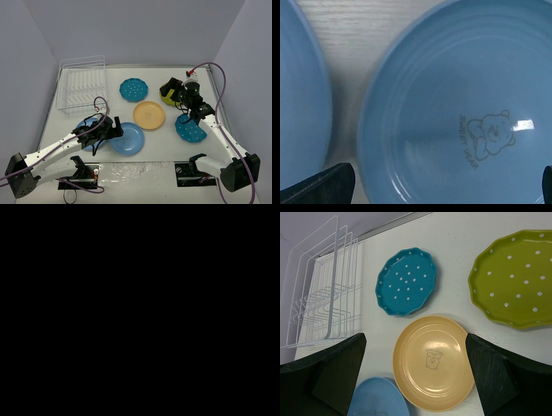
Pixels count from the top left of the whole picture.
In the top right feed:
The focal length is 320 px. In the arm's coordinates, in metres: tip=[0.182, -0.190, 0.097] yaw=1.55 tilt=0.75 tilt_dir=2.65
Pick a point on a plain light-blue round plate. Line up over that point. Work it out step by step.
Plain light-blue round plate: pixel (484, 126)
Going straight down, the gripper lands at: (408, 136)
Error right in the image: about 0.058 m
Error up in the image: about 0.002 m
Image right, in the arm's axes = (cos(yaw), sin(yaw)) = (cos(1.55), sin(1.55)) = (0.021, 1.000)
Image up, in the arm's axes = (-sin(yaw), cos(yaw)) = (-1.000, 0.021)
Move = error right * image right + error up * image up = 0.058 * (0.021, 1.000) + 0.002 * (-1.000, 0.021) = (-0.001, 0.058) m
New position = tip + move = (0.182, -0.190) + (-0.001, 0.058) = (0.181, -0.132) m
Length of the move = sqrt((-0.001)^2 + 0.058^2) = 0.058 m
Lined up before moving (within 0.02 m)? 0.058 >= 0.02, so no
